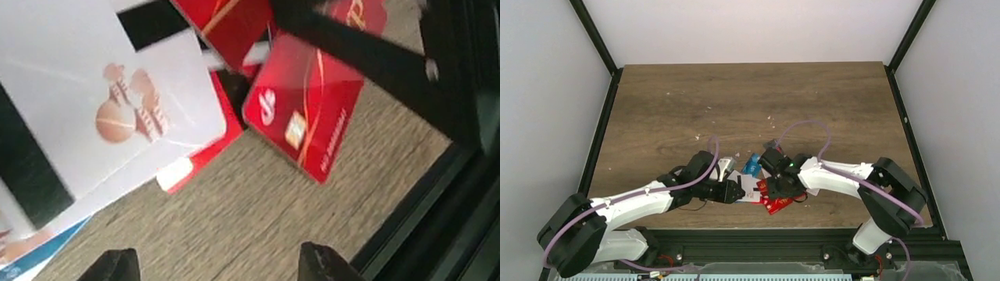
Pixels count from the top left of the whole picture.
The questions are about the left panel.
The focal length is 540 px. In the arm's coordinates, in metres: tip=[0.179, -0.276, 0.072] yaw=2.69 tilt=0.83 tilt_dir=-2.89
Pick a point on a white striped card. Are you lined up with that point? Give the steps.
White striped card: pixel (21, 67)
Going straight down, the gripper lands at: (71, 227)
Offset right in the image ≈ -0.015 m
Offset up in the image ≈ 0.042 m
Image right, in the arm's axes = (cos(yaw), sin(yaw)) = (cos(2.69), sin(2.69)) = (-0.900, 0.436)
Image up, in the arm's axes = (-sin(yaw), cos(yaw)) = (-0.436, -0.900)
Move = offset right * image right + offset up * image up = -0.015 * (-0.900, 0.436) + 0.042 * (-0.436, -0.900) = (-0.005, -0.044) m
New position = tip + move = (0.179, -0.276) + (-0.005, -0.044) = (0.174, -0.320) m
Distance to move = sqrt((-0.005)^2 + (-0.044)^2) = 0.044 m
Lined up (within 0.02 m)? 0.044 >= 0.02, so no
